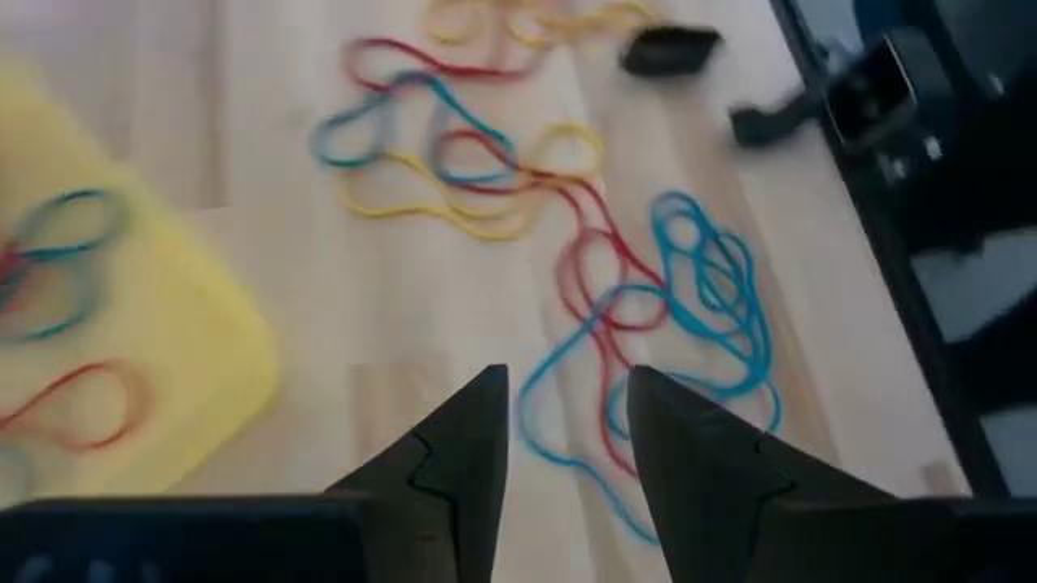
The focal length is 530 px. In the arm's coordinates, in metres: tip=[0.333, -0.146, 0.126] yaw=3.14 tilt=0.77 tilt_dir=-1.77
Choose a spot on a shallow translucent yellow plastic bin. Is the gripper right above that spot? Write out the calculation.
Shallow translucent yellow plastic bin: at (179, 324)
Where the gripper would land: (496, 454)
Offset right in the picture ≈ -0.130 m
Offset up in the picture ≈ 0.047 m
Picture right, in the arm's axes = (cos(yaw), sin(yaw)) = (cos(3.14), sin(3.14)) = (-1.000, 0.002)
Picture up, in the arm's axes = (-sin(yaw), cos(yaw)) = (-0.002, -1.000)
Move = offset right × picture right + offset up × picture up = -0.130 × (-1.000, 0.002) + 0.047 × (-0.002, -1.000) = (0.130, -0.047) m
New position = tip + move = (0.333, -0.146) + (0.130, -0.047) = (0.463, -0.193) m
Distance to move = √(0.130² + (-0.047)²) = 0.138 m
Lined up (within 0.02 m)? 0.138 ≥ 0.02, so no
